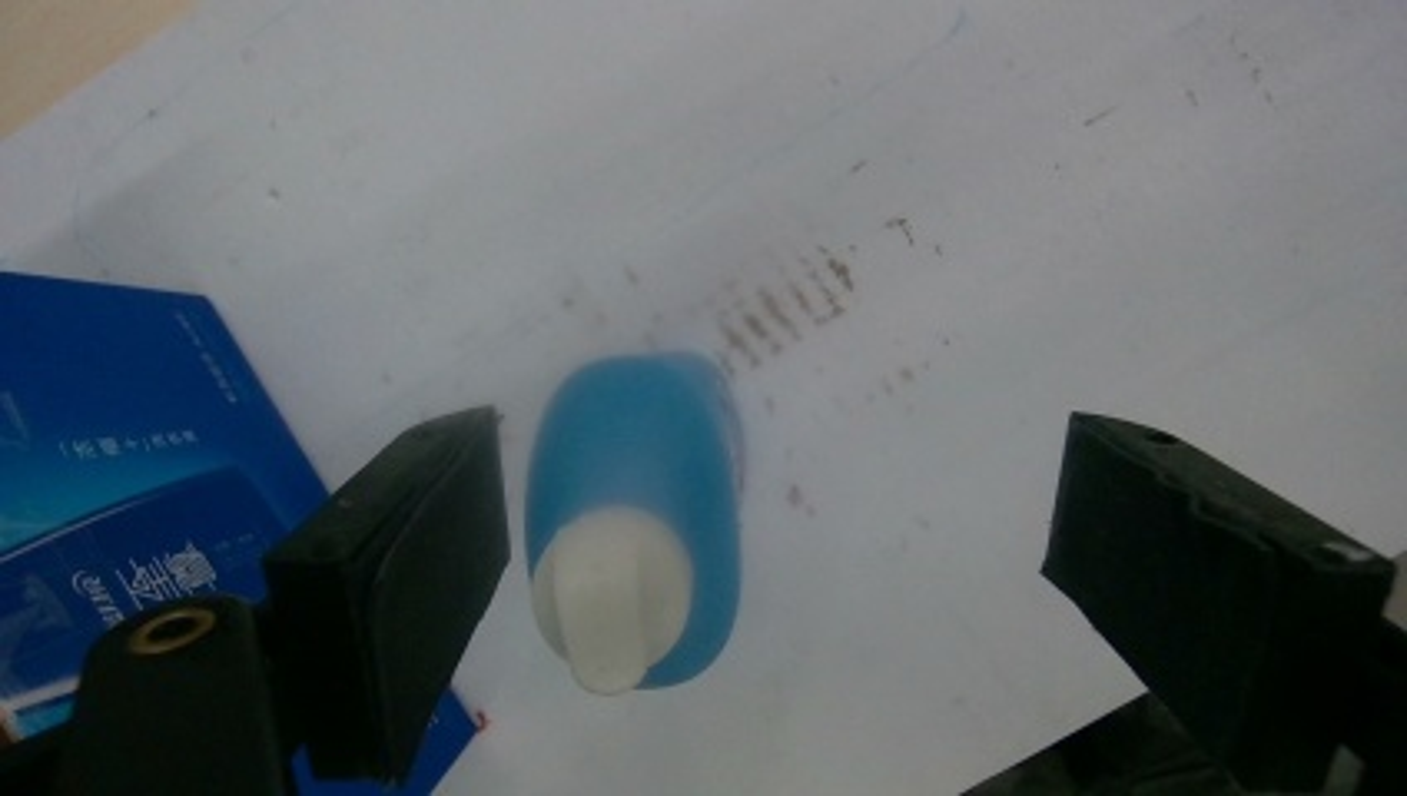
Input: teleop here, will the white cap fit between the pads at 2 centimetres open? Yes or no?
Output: No.
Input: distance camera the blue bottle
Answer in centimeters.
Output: Approximately 15.5 centimetres.
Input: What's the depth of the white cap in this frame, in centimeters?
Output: Approximately 13.7 centimetres.
